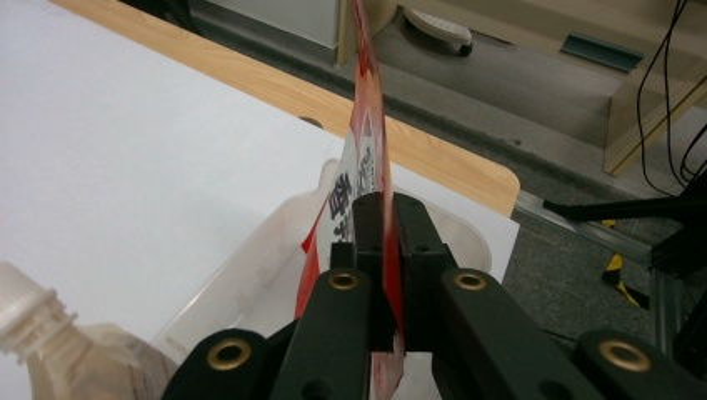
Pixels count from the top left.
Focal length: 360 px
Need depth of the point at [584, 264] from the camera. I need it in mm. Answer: About 1089 mm.
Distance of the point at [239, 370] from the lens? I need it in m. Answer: About 0.054 m.
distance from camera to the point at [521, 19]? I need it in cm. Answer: About 113.5 cm.
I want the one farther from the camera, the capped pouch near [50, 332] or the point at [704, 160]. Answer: The point at [704, 160].
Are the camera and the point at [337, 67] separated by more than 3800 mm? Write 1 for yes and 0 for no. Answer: 0
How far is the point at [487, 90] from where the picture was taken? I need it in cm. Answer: About 155.9 cm.
